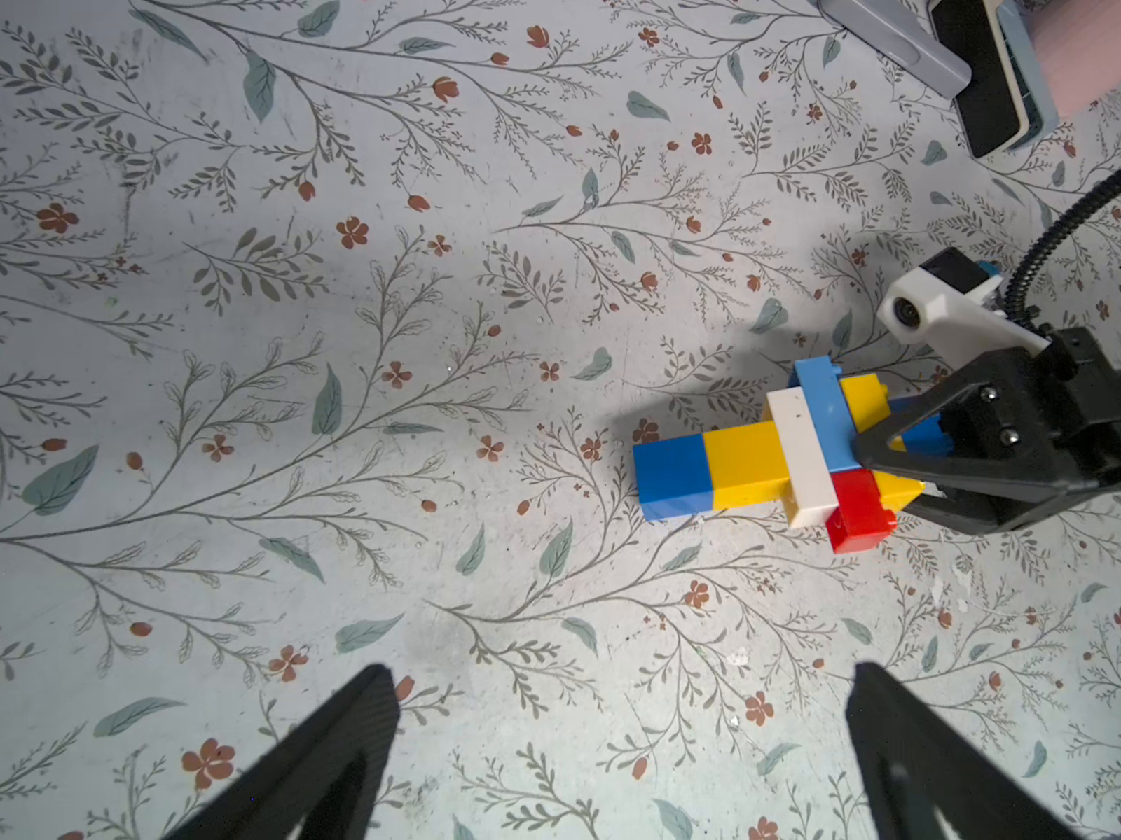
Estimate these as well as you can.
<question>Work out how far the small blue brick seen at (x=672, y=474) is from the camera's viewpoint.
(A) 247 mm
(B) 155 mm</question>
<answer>(A) 247 mm</answer>
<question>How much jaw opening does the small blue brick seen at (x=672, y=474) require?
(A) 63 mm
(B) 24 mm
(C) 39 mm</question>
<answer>(C) 39 mm</answer>
